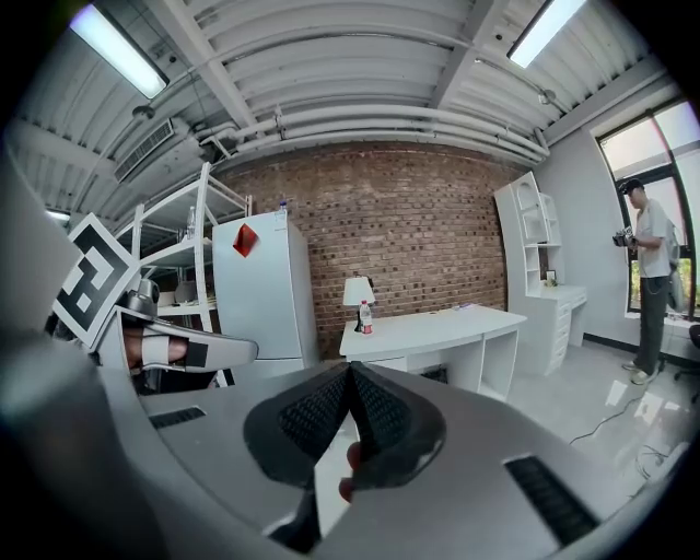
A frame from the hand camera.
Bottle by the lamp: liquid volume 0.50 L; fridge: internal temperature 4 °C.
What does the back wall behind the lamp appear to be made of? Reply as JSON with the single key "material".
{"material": "brick"}
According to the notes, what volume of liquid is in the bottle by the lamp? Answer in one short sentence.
The bottle by the lamp holds 0.50 L of liquid.
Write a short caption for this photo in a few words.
Fisheye gripper view of a room
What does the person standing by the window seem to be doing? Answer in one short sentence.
The person seems to be handling a dark device held in front of them.
what's the real distance the desk located at (438,323) to pixel (246,185)
2.16 m.
